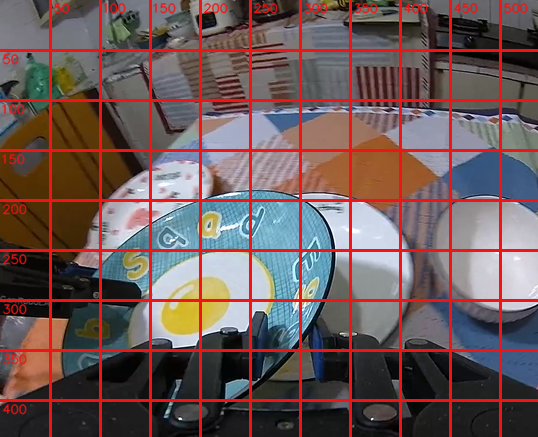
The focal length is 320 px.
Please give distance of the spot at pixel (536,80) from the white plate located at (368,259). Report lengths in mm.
1185
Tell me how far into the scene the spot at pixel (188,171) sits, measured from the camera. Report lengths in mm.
479
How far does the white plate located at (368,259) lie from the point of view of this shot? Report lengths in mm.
279
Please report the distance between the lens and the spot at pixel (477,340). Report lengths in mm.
215
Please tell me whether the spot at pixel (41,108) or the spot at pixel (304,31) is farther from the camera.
spot at pixel (41,108)
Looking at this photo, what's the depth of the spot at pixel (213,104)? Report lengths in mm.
1514
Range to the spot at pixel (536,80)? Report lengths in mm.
800
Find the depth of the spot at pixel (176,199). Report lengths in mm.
463
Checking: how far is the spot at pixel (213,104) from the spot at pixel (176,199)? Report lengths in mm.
1192
